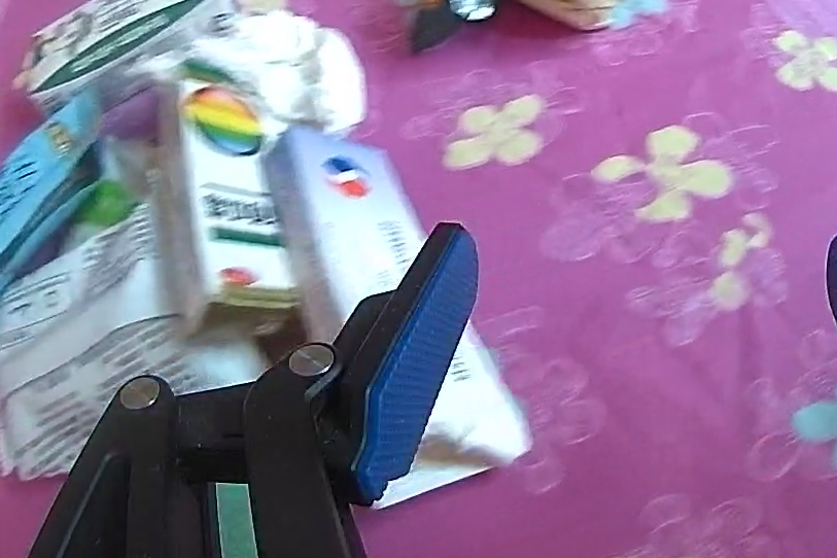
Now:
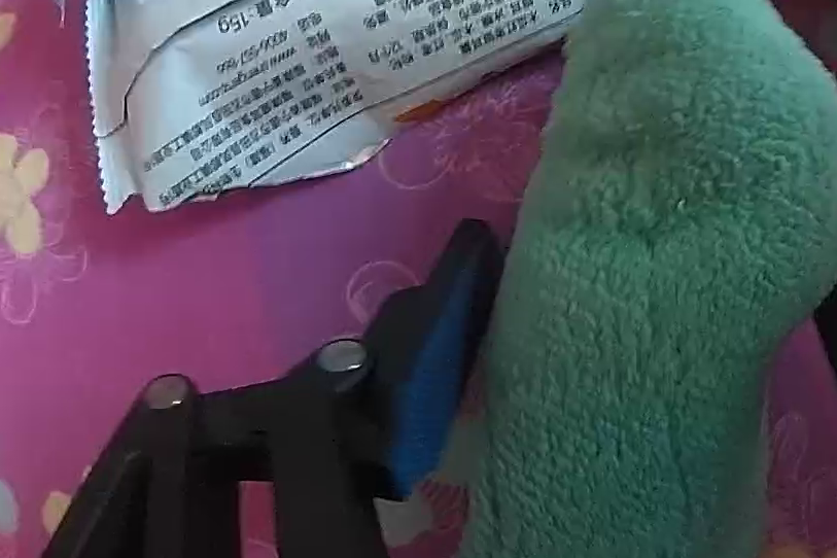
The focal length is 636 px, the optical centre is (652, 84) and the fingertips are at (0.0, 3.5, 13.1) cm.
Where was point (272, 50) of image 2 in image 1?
[61, 406]
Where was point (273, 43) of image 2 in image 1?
[60, 402]
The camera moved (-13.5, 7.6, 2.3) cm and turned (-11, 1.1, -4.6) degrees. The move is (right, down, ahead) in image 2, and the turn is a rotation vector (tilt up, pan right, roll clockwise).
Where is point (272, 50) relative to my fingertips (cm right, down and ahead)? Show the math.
In image 1: (61, 406)
Lens distortion: too large to triangulate
Estimated depth ≈ 11.1 cm
Right of the camera ≈ -7.6 cm
Down from the camera ≈ -0.7 cm
From the fingertips = (right, down, depth) - fingertips = (-7.6, -0.7, 11.1) - (0.0, 3.5, 13.1) = (-7.6, -4.2, -2.0) cm
Would the fingertips close on that exact spot? no
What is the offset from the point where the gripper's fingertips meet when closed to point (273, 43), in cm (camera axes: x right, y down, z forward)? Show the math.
In image 1: (60, 402)
Lens distortion: too large to triangulate
Estimated depth ≈ 11.1 cm
Right of the camera ≈ -7.6 cm
Down from the camera ≈ -0.8 cm
From the fingertips = (right, down, depth) - fingertips = (-7.6, -0.8, 11.1) - (0.0, 3.5, 13.1) = (-7.6, -4.3, -2.0) cm
Would the fingertips close on that exact spot? no
